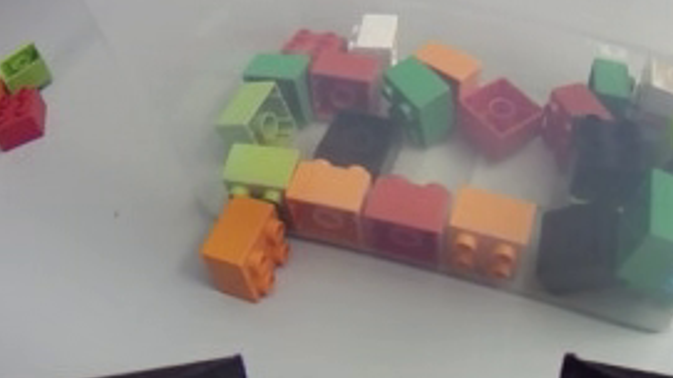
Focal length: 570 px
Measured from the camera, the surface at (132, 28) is 17.5 centimetres away.
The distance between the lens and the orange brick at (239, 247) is 22.0 centimetres.
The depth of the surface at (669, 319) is 19.3 centimetres.
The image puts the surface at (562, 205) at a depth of 16.6 centimetres.
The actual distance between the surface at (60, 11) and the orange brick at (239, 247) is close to 34.5 centimetres.
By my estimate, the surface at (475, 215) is 19.0 centimetres from the camera.
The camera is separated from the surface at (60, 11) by 43.4 centimetres.
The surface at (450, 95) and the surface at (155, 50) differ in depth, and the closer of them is the surface at (450, 95).
